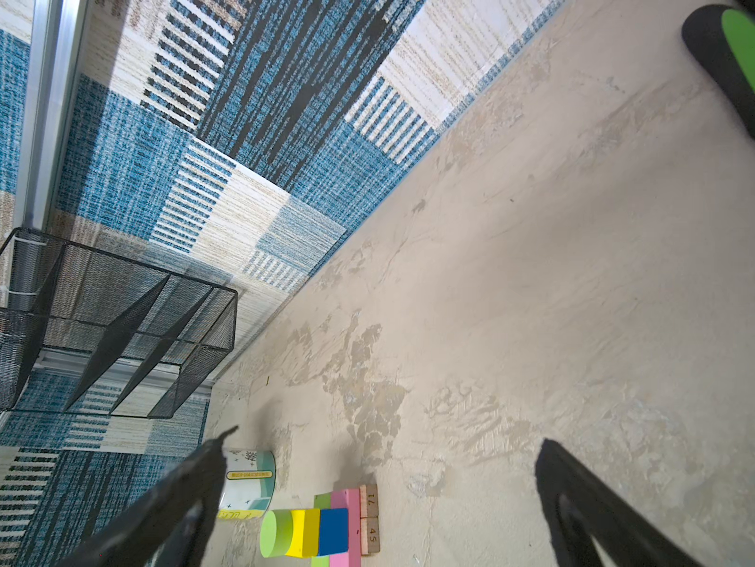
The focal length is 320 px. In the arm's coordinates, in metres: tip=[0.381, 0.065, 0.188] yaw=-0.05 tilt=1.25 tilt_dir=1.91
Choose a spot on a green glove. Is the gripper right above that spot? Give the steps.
Green glove: at (749, 60)
Where the gripper would land: (596, 486)
Gap right in the image: about 0.159 m
Gap up in the image: about 0.188 m
Image right, in the arm's axes = (cos(yaw), sin(yaw)) = (cos(-0.05), sin(-0.05)) = (0.999, -0.050)
Image up, in the arm's axes = (-sin(yaw), cos(yaw)) = (0.050, 0.999)
Move = gap right * image right + gap up * image up = 0.159 * (0.999, -0.050) + 0.188 * (0.050, 0.999) = (0.168, 0.180) m
New position = tip + move = (0.381, 0.065) + (0.168, 0.180) = (0.549, 0.245) m
Distance to move = sqrt(0.168^2 + 0.180^2) = 0.246 m
Lined up (within 0.02 m)? 0.246 >= 0.02, so no
